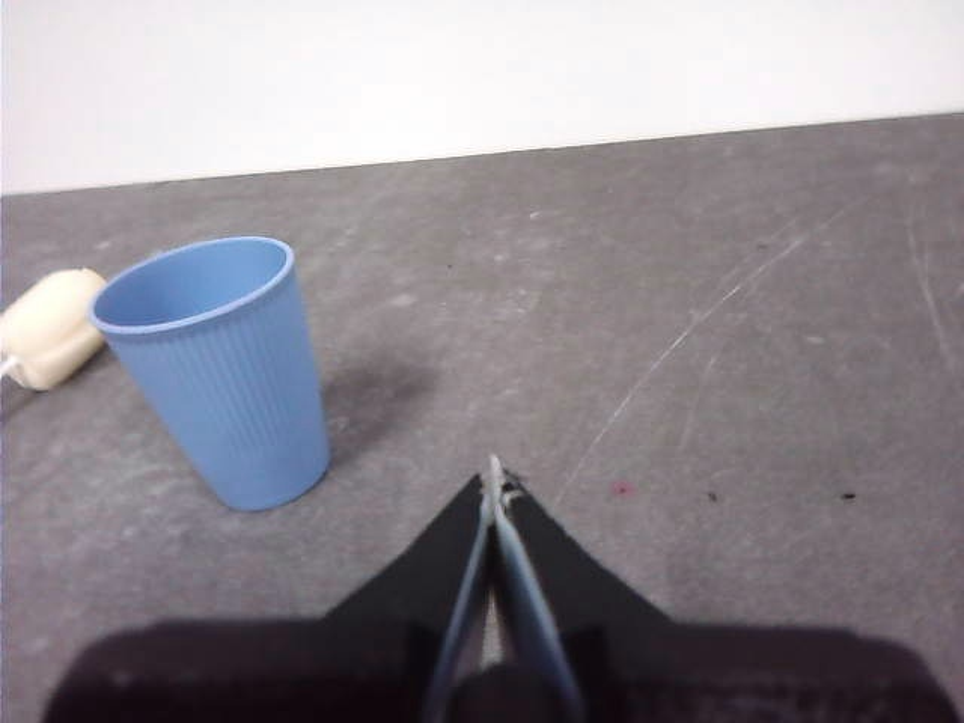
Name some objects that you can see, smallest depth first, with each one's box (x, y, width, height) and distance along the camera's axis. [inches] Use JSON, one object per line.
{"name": "blue plastic cup", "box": [90, 236, 240, 275], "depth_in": 10.1}
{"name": "beige sponge brush", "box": [0, 268, 105, 122], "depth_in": 16.6}

